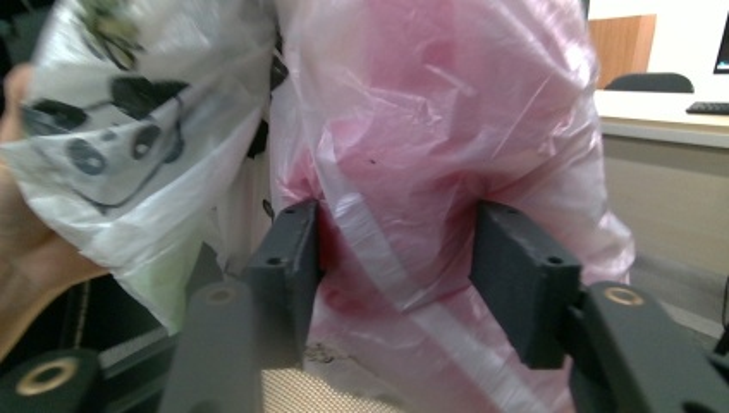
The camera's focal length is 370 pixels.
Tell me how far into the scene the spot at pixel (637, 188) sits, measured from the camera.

The depth is 53.7 inches.

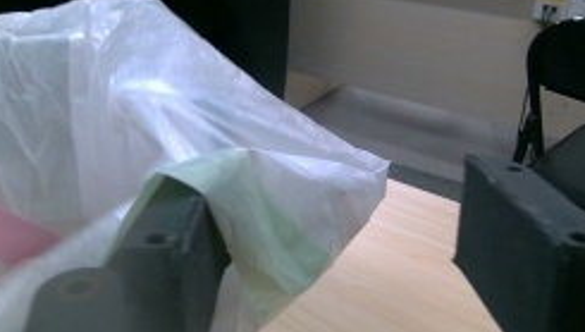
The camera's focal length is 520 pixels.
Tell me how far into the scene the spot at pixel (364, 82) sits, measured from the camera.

The depth is 73.1 inches.

